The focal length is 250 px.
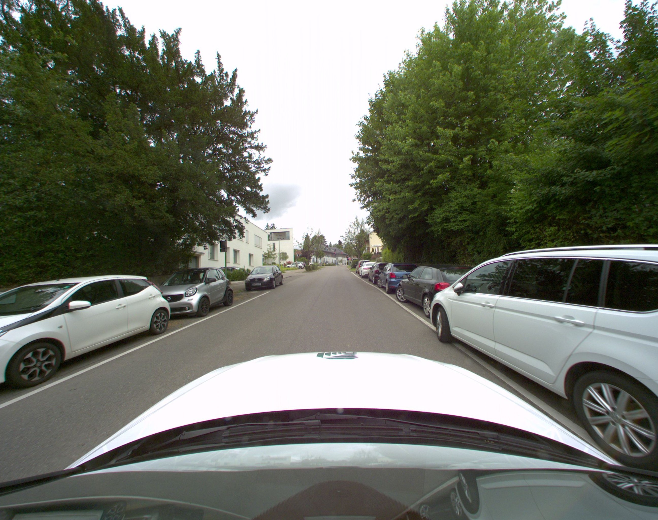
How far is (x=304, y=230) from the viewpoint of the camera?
38.5 metres

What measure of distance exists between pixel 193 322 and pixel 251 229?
1377 inches

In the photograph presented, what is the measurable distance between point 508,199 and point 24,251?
14.9 metres

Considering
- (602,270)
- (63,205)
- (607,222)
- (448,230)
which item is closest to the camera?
(602,270)

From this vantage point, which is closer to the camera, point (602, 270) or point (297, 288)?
point (602, 270)

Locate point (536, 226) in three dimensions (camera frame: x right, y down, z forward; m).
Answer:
(6.01, -0.94, 7.30)

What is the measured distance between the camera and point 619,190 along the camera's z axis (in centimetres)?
508

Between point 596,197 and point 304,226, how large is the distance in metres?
35.5

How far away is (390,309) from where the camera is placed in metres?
7.71

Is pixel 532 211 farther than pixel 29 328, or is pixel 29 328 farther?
pixel 532 211

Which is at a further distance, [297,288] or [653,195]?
[297,288]

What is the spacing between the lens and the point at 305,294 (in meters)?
11.2

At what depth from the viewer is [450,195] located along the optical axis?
35.5 feet

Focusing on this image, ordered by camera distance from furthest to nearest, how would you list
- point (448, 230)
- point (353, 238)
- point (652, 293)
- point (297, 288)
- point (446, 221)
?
1. point (353, 238)
2. point (297, 288)
3. point (448, 230)
4. point (446, 221)
5. point (652, 293)

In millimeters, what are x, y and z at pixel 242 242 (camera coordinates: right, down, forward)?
(-13221, -2295, 35880)

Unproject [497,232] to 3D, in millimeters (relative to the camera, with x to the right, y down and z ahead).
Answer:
(6061, -929, 9102)

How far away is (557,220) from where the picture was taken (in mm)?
6813

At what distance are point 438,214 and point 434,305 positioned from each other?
25.3 feet

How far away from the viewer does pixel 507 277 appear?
10.2ft

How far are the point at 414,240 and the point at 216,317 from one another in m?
14.7

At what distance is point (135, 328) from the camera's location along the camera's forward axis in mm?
5080

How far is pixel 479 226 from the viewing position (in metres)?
9.87

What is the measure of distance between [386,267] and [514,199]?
5.75 m
